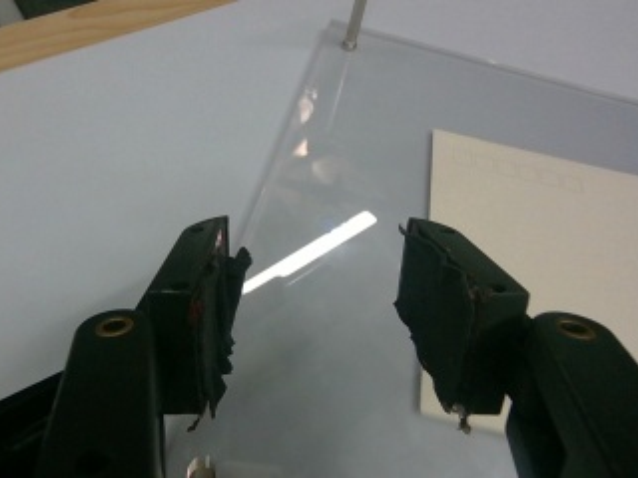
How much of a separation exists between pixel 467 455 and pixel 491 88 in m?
0.187

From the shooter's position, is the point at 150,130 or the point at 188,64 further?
the point at 188,64

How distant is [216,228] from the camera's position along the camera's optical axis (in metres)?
0.096

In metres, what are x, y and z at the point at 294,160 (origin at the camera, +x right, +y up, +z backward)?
(-0.012, 0.035, -0.195)

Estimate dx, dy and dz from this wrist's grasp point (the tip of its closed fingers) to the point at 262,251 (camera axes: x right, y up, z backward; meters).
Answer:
(-0.021, -0.003, -0.055)

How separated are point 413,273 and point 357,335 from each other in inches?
2.43

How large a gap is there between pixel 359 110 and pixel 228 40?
8.4 cm

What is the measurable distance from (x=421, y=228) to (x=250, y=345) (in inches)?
3.05

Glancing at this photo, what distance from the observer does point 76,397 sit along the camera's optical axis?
5.3 centimetres

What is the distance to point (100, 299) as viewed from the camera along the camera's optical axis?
147mm

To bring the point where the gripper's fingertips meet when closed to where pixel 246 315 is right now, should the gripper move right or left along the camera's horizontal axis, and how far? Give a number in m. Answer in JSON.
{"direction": "left", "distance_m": 0.025}

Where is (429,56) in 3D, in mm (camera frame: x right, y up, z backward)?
(62, 103, -251)

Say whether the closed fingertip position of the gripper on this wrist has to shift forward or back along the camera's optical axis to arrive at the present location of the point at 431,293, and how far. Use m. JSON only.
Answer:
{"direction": "back", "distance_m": 0.020}

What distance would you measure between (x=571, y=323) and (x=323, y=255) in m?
0.105

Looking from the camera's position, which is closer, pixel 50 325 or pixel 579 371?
pixel 579 371

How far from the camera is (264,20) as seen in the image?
0.247 metres

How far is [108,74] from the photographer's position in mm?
206

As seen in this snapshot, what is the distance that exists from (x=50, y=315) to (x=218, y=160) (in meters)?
0.091

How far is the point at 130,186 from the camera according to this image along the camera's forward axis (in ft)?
0.570

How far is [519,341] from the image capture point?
0.078 m

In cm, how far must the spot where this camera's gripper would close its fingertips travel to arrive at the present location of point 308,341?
5.2

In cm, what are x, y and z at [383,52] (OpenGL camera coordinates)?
(3.6, 10.4, -24.7)

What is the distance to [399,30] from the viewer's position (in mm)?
260

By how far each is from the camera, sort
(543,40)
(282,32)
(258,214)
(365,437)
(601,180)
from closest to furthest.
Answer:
(365,437) < (258,214) < (601,180) < (282,32) < (543,40)

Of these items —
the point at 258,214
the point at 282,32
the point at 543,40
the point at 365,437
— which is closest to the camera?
the point at 365,437

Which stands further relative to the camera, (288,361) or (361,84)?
(361,84)

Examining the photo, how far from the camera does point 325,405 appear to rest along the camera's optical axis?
0.142m
